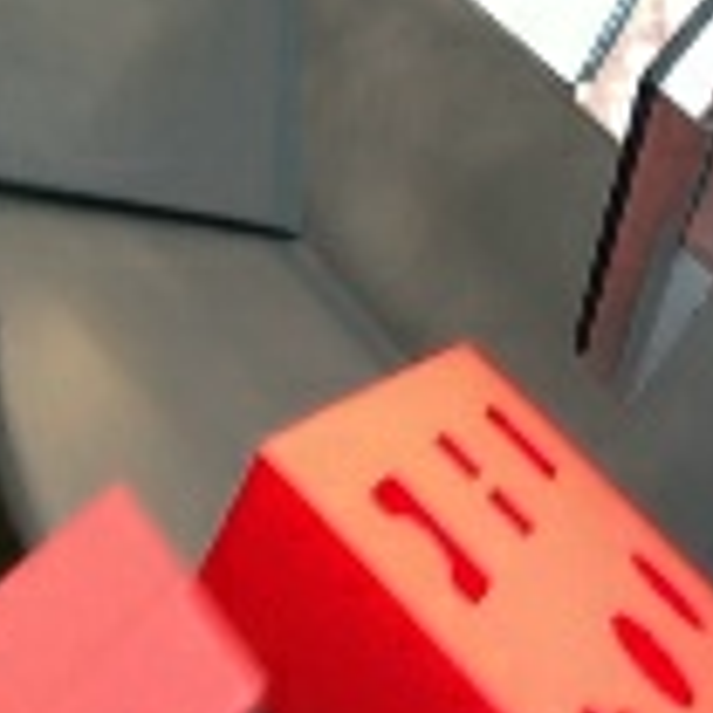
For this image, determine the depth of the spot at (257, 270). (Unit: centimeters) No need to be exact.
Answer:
approx. 57 centimetres
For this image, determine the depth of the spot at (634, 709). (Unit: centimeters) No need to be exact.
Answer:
approx. 35 centimetres
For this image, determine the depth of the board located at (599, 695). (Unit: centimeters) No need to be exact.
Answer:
approx. 34 centimetres
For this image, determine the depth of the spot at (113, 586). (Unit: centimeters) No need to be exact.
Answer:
approx. 18 centimetres
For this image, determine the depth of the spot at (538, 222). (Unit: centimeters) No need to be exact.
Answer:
approx. 61 centimetres
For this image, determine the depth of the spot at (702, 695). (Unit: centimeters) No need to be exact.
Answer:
approx. 39 centimetres
